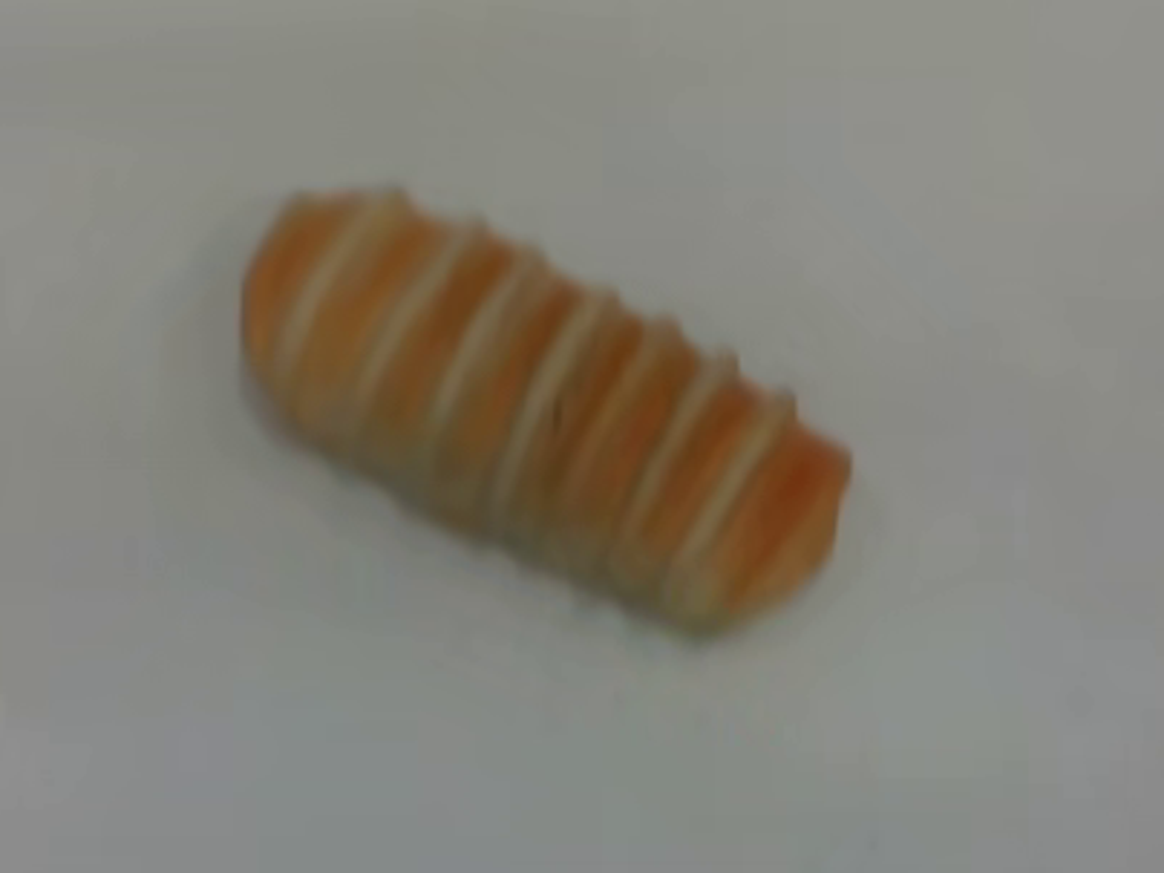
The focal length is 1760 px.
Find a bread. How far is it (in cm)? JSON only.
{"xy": [545, 410], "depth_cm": 35.6}
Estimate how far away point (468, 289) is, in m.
0.358
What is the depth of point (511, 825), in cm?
36.8
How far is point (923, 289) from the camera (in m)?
0.423
